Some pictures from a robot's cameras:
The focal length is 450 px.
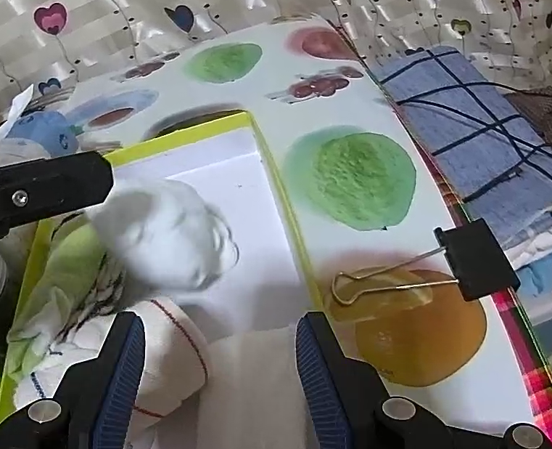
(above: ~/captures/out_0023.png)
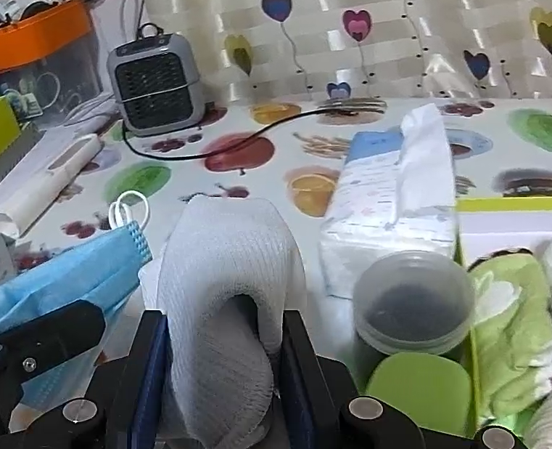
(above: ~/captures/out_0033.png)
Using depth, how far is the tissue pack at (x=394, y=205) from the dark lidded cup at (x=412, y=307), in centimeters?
about 7.3 centimeters
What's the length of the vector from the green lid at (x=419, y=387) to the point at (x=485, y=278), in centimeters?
about 11.0 centimeters
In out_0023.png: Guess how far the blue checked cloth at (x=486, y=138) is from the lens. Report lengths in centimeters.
about 55.6 centimeters
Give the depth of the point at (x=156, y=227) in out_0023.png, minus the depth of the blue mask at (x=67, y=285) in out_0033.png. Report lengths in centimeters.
6.6 centimeters
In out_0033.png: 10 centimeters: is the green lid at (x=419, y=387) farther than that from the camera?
yep
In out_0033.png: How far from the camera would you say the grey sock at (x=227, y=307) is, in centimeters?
about 10.5 centimeters
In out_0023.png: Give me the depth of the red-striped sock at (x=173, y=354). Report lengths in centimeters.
about 16.0 centimeters
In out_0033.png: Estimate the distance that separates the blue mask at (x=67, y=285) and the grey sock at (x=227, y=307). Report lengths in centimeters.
about 8.3 centimeters
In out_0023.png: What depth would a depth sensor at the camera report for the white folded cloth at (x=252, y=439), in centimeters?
about 15.6 centimeters
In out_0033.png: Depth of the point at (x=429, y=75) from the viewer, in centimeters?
about 67.1 centimeters
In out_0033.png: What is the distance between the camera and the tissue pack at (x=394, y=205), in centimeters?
about 27.4 centimeters
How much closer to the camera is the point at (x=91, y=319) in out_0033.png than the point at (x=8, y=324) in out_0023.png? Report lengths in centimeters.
5.1 centimeters
